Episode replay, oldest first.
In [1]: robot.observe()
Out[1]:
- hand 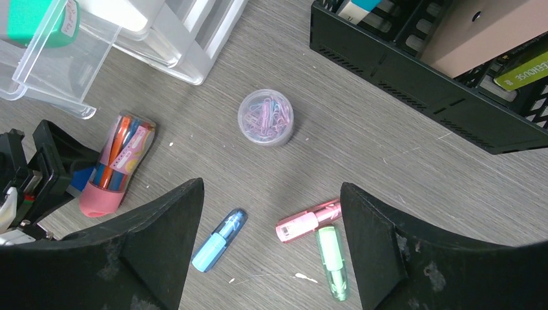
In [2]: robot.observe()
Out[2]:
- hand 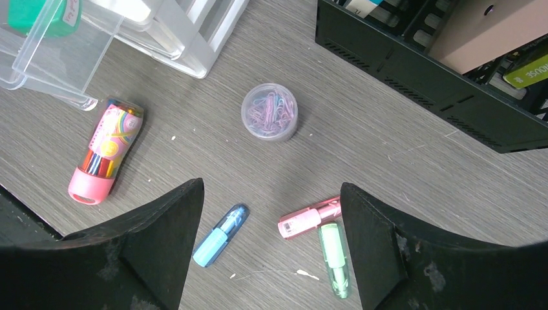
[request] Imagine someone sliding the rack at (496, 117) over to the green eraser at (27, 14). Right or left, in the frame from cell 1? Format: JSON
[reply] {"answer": "left"}
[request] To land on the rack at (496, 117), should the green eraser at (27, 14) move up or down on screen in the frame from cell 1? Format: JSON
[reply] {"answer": "down"}
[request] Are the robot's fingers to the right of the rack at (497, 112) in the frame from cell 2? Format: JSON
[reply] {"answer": false}
